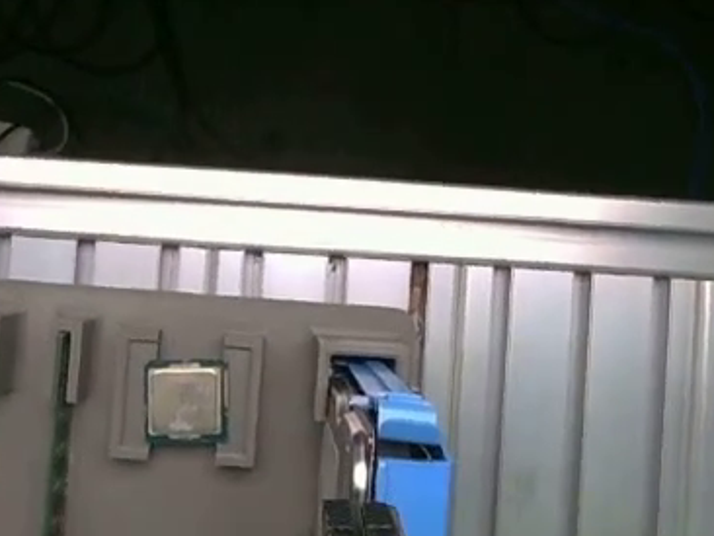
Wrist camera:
<question>Tell me how far it is between the spot at pixel (277, 65) and the spot at pixel (467, 75). Measure in millimeters. Roughly is fine.</question>
<answer>300 mm</answer>
<question>Which is further into the scene, the spot at pixel (576, 371) or the spot at pixel (277, 65)?</question>
<answer>the spot at pixel (277, 65)</answer>
<question>distance camera the spot at pixel (467, 75)
Measure in millimeters. Roughly is fine.</question>
<answer>1224 mm</answer>
<question>depth of the spot at pixel (268, 0)
Measure in millimeters. Roughly is fine.</question>
<answer>1192 mm</answer>
<question>Work out how far the spot at pixel (670, 117) is from the camera's viewpoint. Measure in millimeters. Roughly is fine.</question>
<answer>1258 mm</answer>
<question>How far does the camera sit from the spot at pixel (96, 490)? Measure in millimeters. Roughly is fine.</question>
<answer>352 mm</answer>
